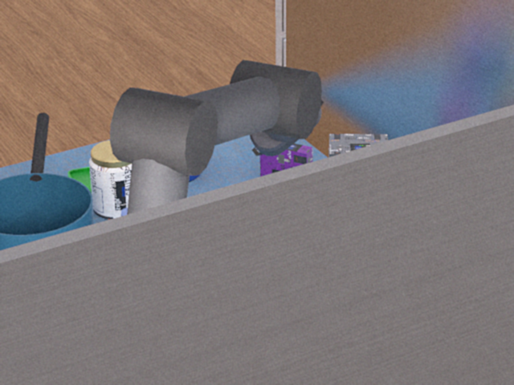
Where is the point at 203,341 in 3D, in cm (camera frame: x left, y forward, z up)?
(5.4, 146.9, -15.0)

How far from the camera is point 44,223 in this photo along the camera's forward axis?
8.084ft

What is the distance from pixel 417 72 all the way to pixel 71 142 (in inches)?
76.68

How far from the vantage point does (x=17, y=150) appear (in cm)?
422.3

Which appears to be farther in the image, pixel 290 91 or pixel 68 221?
pixel 68 221

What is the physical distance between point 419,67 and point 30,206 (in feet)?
2.29

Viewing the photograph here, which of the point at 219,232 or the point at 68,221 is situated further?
the point at 68,221

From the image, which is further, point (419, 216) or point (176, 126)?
point (176, 126)

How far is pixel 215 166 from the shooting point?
8.771 feet

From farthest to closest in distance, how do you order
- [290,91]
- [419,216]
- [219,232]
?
[290,91] → [419,216] → [219,232]

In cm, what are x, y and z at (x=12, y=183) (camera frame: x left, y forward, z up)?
(40.5, 241.7, 1.5)

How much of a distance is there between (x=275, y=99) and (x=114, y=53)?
2845mm

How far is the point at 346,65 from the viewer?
2.70 m

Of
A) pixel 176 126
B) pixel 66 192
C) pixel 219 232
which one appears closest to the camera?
pixel 219 232

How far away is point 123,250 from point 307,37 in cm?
149.7

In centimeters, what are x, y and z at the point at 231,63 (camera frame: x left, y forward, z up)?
(8.2, 472.3, 41.8)

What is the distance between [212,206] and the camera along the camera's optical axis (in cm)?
139.8

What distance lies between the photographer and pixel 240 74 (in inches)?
81.09

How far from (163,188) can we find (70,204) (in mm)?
594

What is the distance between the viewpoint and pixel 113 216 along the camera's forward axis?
249.6 centimetres

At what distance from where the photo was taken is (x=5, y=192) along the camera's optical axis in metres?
2.42

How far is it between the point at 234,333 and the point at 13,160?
2.78 meters

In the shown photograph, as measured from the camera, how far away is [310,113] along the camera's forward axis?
2.08 metres
